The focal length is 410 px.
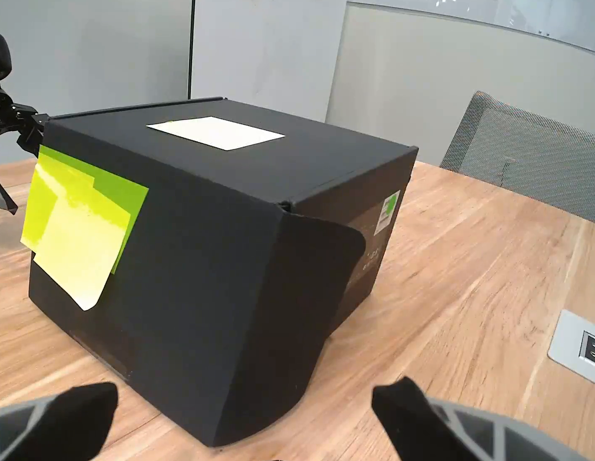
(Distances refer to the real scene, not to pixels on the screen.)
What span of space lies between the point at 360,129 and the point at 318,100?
0.393 metres

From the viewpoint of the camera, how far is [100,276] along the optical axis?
0.843 feet

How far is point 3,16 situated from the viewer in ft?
4.742

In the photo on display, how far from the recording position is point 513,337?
403 millimetres

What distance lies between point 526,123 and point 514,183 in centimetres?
14.3

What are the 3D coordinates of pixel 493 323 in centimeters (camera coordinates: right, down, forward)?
(20.4, 9.2, 42.0)

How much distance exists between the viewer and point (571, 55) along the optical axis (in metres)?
2.121

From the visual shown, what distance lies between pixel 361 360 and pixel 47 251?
0.267m

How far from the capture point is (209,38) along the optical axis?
199.1 cm

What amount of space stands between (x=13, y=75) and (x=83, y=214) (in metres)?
1.797

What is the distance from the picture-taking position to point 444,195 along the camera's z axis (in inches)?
31.04

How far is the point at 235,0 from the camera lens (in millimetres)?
2023

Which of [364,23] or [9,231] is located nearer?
[9,231]

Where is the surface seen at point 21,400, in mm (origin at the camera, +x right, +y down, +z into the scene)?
(-183, 112, 231)

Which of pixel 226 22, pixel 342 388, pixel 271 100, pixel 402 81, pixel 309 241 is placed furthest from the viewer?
pixel 402 81

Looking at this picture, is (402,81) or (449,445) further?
(402,81)

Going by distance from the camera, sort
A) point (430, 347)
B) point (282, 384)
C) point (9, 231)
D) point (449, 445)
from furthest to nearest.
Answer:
point (9, 231), point (430, 347), point (282, 384), point (449, 445)

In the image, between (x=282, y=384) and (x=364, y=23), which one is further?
(x=364, y=23)

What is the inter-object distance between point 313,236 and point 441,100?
2703 mm

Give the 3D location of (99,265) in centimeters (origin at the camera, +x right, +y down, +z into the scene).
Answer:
(-13.2, 2.1, 25.7)

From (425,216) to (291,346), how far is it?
1.578 ft

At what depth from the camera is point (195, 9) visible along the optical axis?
1876 millimetres

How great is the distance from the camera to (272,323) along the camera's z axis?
0.221 m
